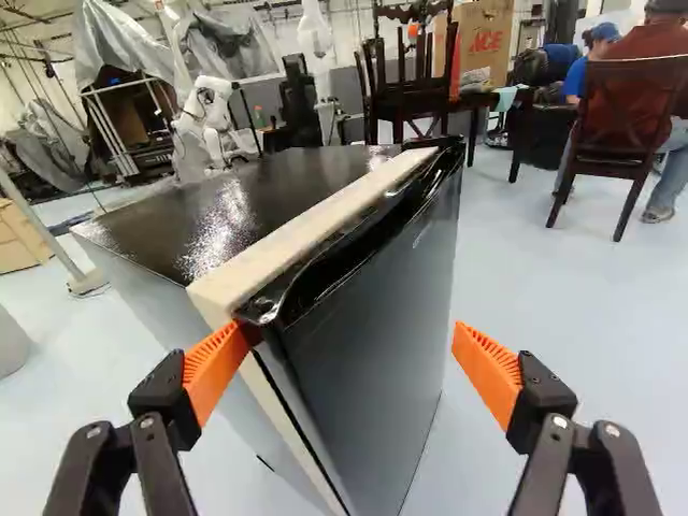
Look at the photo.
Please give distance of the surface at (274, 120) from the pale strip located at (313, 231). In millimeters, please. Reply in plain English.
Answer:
~2695 mm
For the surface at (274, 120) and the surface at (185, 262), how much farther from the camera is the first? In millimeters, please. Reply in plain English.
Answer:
The surface at (274, 120) is farther by 2204 mm.
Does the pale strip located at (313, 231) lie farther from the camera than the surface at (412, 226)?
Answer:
Nope
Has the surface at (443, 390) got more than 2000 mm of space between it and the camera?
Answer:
Nope
